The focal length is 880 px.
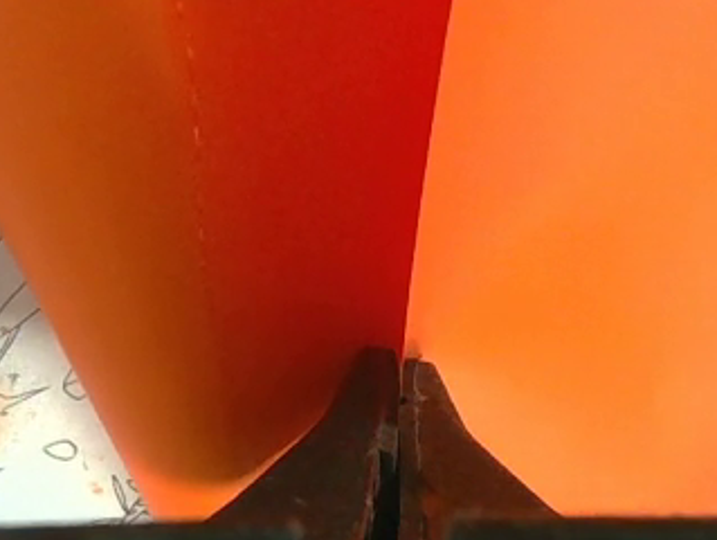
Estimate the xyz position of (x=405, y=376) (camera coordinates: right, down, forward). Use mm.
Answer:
(7, 16, 132)

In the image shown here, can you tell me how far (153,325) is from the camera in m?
0.130

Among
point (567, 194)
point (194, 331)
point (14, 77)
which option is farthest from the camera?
point (567, 194)

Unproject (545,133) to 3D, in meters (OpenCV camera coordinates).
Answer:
(0.036, -0.026, 0.168)

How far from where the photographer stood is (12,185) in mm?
118

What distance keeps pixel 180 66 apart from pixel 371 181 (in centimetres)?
3.6

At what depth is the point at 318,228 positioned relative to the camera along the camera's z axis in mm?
134

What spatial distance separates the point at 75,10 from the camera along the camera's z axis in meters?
0.109

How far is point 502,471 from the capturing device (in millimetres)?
92

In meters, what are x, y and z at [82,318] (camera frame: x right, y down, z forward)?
(-0.040, 0.007, 0.131)

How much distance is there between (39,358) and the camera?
13.5cm

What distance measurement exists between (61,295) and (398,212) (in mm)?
53

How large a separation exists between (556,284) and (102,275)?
97mm

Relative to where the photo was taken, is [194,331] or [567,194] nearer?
[194,331]

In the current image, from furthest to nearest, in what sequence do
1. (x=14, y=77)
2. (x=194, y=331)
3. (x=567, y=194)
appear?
1. (x=567, y=194)
2. (x=194, y=331)
3. (x=14, y=77)

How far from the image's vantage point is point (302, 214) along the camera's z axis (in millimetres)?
132

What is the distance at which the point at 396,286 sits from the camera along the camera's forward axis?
14.6cm

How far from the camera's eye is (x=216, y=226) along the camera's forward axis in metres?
0.126

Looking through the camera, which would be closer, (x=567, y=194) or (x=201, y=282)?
(x=201, y=282)

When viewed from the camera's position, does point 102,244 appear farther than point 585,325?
No

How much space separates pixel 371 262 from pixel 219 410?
34 mm
